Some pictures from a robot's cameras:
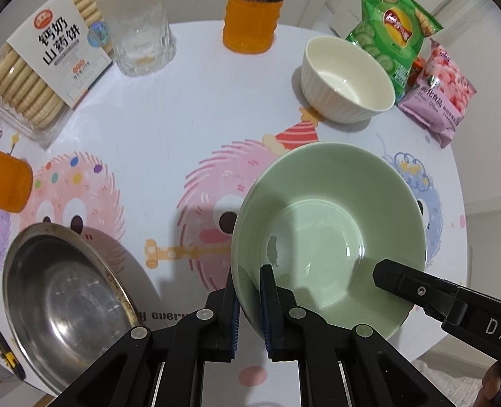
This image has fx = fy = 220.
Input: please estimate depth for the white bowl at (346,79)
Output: 9.2 inches
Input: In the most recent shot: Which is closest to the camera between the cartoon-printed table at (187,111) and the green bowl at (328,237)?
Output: The green bowl
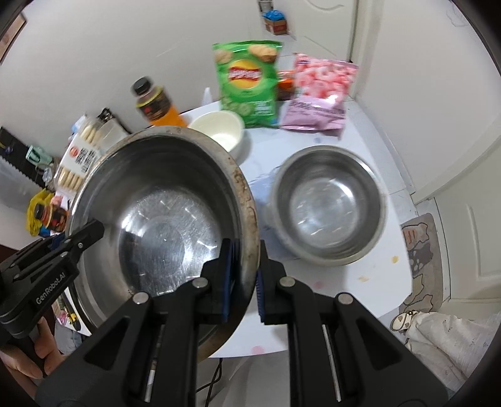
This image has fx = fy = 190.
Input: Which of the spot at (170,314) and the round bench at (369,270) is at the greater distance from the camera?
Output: The round bench at (369,270)
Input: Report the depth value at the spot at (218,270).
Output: 3.4 inches
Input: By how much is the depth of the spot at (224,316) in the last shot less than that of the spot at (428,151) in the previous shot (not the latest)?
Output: 7.4 inches
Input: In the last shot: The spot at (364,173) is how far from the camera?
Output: 10.4 inches
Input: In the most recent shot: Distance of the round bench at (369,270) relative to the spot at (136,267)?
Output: 12.9 inches
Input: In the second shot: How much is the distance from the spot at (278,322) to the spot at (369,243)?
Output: 8.9 inches
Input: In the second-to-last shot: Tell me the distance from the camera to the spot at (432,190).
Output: 9.5 inches
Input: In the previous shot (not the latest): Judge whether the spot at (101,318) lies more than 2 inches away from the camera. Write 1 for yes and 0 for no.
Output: 1
